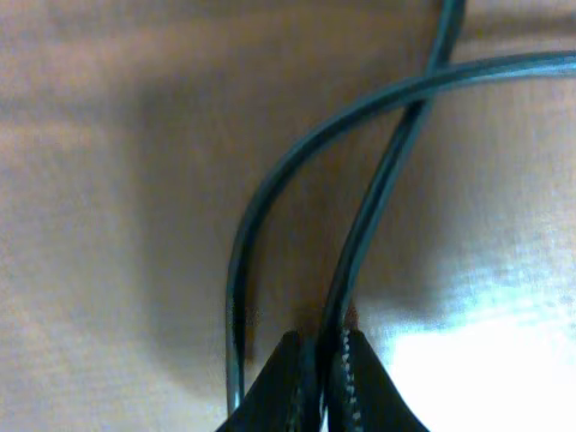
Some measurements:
what depth is the spot at [283, 97] at
In cm, please. Return JSON.
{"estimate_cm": 9}
Is the spot at [275, 178] less than 20 centimeters from the camera? Return JSON.
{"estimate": true}
What distance separates the spot at [21, 105] from the camera in cm? Return JSON.
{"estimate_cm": 9}
What depth would a depth sensor at the camera report for the spot at [139, 85] in cm? Return JSON.
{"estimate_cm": 9}
distance camera the spot at [69, 280]
In cm, please. Return JSON.
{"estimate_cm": 10}
Please determine how far apart the spot at [21, 105] and the spot at [69, 280] are. In cm, please. Return JSON.
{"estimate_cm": 4}
Estimate the distance from the camera to the spot at [114, 185]. In cm, please. Return JSON.
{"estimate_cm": 10}
